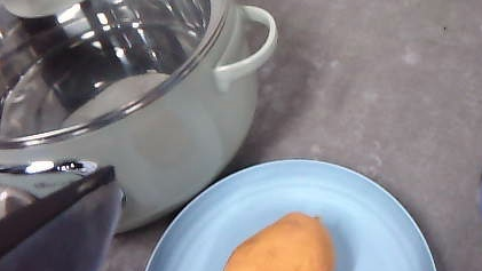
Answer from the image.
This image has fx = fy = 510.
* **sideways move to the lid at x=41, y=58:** Left 0.228 m
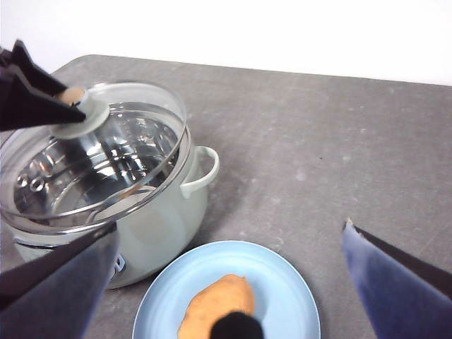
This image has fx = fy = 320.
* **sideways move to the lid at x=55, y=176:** Left 0.243 m
